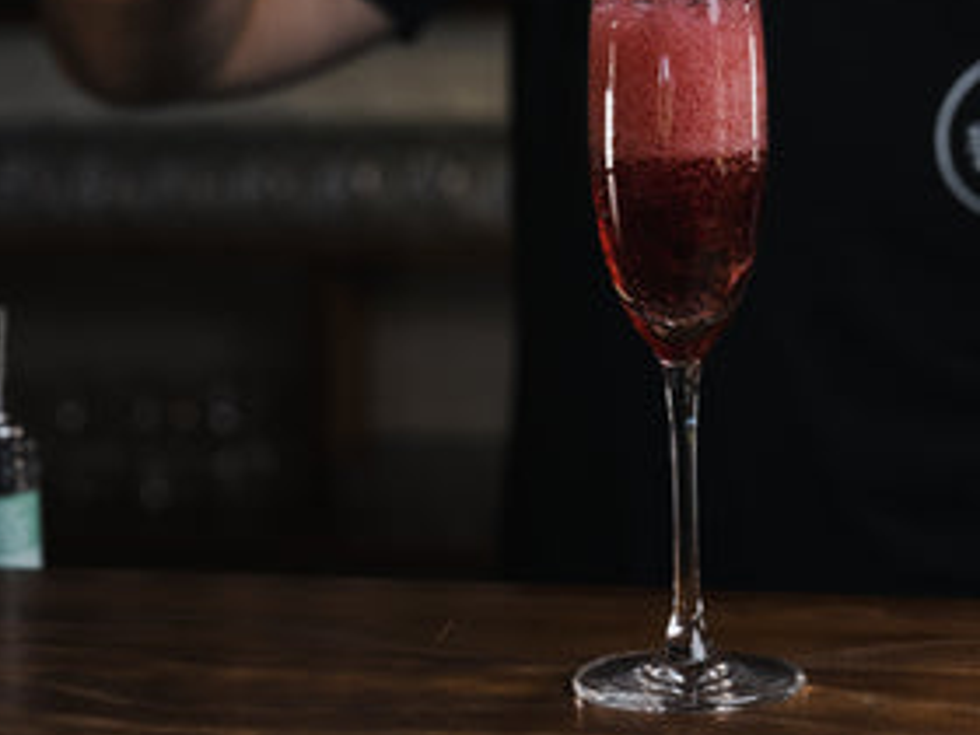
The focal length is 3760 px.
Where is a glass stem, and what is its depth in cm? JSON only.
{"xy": [684, 516], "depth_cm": 109.7}
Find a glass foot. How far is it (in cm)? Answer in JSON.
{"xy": [684, 684], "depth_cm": 106.9}
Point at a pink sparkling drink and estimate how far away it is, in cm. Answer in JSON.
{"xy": [677, 155], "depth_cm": 110.8}
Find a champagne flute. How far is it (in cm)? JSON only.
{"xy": [680, 222], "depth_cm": 110.6}
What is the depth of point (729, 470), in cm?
149.8
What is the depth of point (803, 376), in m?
1.490
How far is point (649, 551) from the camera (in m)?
1.515
